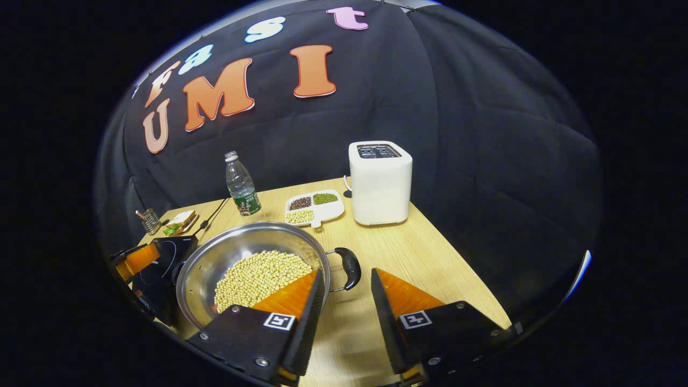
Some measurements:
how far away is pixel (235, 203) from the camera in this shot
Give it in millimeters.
about 342 millimeters
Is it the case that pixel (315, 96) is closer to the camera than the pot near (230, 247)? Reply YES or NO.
NO
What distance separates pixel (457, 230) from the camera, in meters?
about 0.655 meters
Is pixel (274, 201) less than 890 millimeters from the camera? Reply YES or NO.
YES
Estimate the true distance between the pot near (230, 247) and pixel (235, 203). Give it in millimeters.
about 127 millimeters
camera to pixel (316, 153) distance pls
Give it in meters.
about 0.675 meters
